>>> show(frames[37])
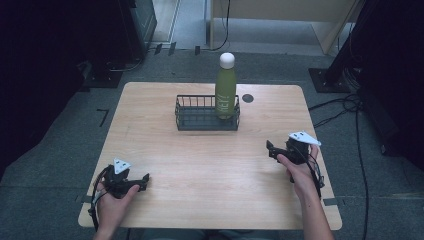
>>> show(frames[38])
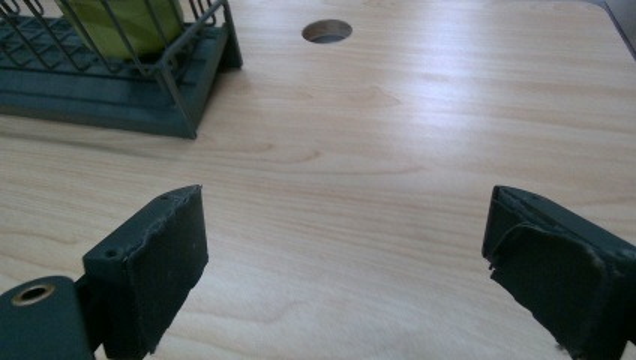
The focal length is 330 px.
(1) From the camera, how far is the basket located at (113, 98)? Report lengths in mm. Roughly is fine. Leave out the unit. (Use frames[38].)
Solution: 245
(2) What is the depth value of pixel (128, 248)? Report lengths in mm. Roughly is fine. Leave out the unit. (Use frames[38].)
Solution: 63
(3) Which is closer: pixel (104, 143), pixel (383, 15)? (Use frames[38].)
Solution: pixel (104, 143)
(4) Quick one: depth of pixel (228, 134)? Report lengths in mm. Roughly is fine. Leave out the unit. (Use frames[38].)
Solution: 236
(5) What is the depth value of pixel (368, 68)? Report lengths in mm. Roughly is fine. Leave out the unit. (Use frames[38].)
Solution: 274
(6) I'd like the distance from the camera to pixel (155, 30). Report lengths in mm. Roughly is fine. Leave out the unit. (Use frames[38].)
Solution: 207
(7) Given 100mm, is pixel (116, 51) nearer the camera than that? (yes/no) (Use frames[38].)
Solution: No.
